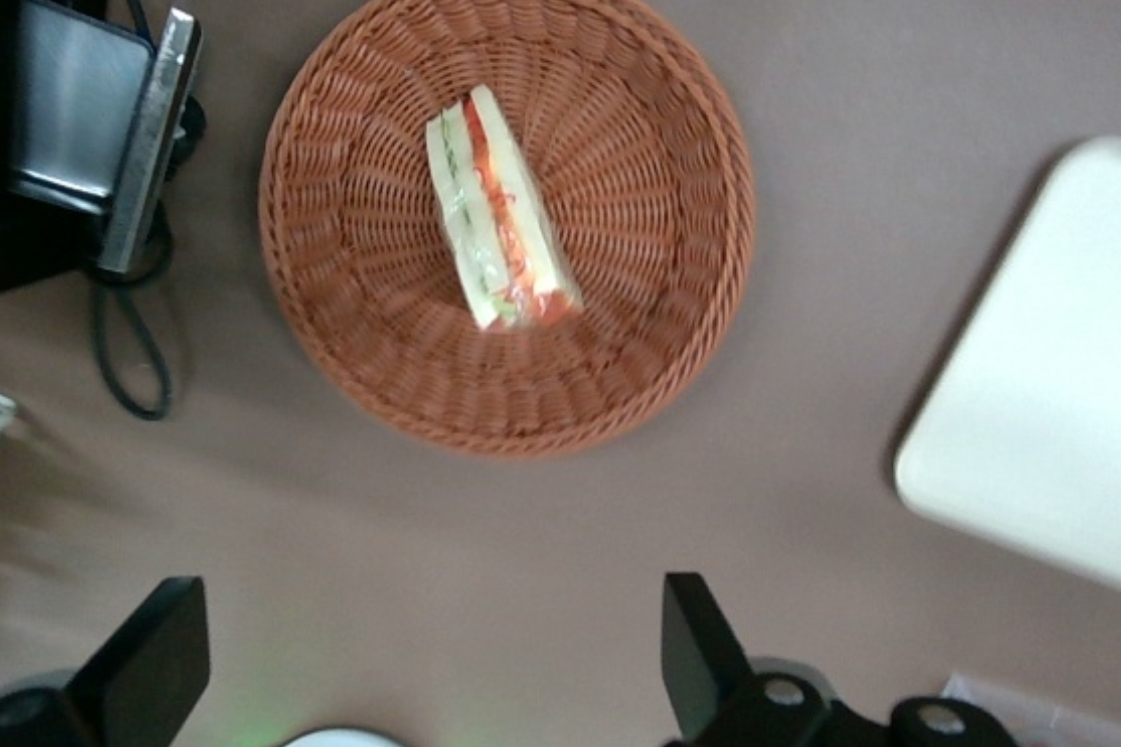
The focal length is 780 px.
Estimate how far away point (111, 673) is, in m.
0.111
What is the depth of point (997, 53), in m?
0.470
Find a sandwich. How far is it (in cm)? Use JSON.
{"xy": [496, 216], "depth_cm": 41.8}
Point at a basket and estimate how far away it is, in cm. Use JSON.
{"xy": [651, 139], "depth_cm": 48.3}
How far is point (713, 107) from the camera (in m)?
0.433
